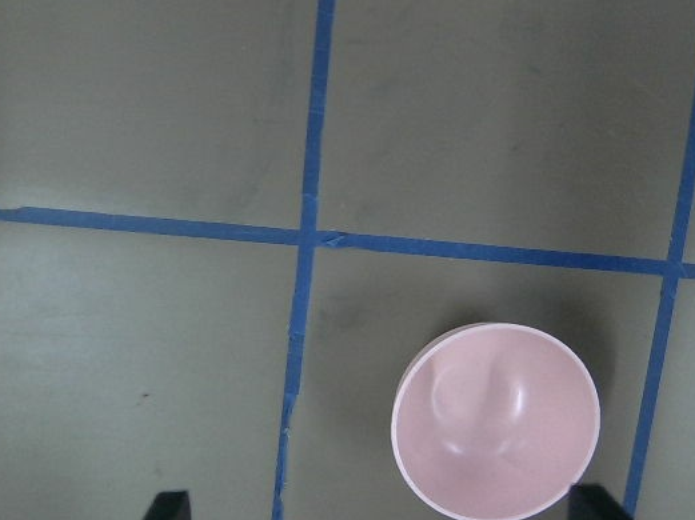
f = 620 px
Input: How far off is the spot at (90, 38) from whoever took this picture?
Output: The camera is 0.362 m from the spot at (90, 38).
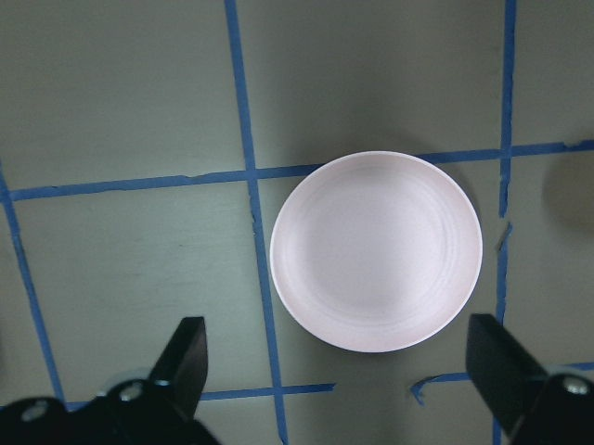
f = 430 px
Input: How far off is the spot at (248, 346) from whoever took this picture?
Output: The camera is 0.461 m from the spot at (248, 346).
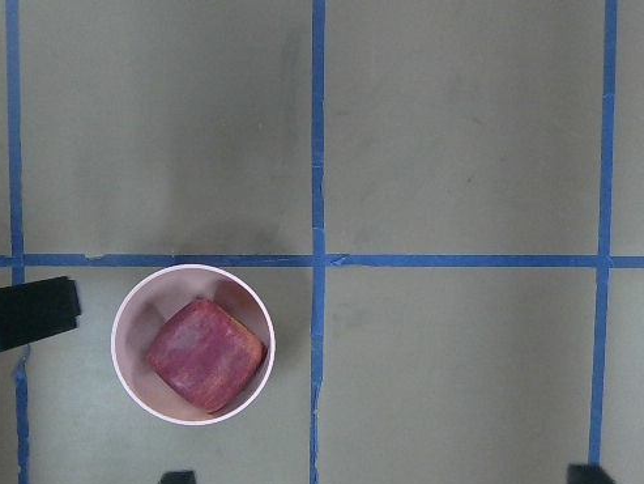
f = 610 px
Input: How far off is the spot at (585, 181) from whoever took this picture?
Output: The camera is 0.498 m from the spot at (585, 181).
